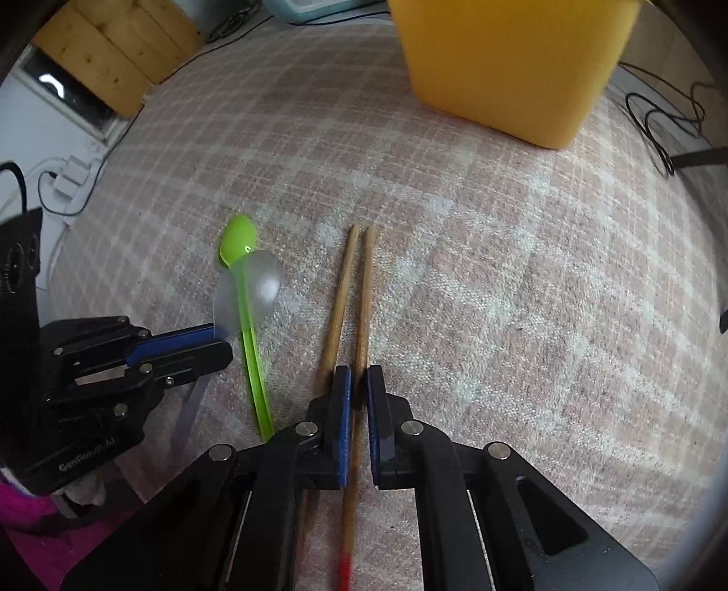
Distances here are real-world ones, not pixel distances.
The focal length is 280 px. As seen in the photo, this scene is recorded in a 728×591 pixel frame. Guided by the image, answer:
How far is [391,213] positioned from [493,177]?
0.209ft

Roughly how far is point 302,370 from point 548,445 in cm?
13.0

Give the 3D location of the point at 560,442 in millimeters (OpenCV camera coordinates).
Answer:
(98, 69, 98)

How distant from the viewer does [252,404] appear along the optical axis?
0.452 ft

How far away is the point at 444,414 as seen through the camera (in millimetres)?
116

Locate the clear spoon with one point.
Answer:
(255, 291)

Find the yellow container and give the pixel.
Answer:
[514, 63]

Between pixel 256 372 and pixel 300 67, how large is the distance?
268 mm

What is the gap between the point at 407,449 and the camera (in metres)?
0.073

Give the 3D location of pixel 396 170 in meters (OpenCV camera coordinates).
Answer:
(0.021, -0.075, 0.146)

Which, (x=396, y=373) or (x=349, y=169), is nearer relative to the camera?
(x=396, y=373)

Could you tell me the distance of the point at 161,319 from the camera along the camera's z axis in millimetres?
167

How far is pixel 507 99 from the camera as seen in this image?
0.107m

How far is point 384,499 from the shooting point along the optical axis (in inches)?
4.43

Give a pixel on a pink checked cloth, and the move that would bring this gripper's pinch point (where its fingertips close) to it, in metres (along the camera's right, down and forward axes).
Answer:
[500,272], offset (0.067, -0.051, -0.007)

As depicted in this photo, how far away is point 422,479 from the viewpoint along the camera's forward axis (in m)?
0.060

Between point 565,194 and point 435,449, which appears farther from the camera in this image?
point 565,194

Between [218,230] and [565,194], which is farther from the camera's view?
[218,230]

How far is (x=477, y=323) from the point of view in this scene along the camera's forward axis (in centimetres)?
12.1

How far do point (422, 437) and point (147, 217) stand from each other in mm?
276
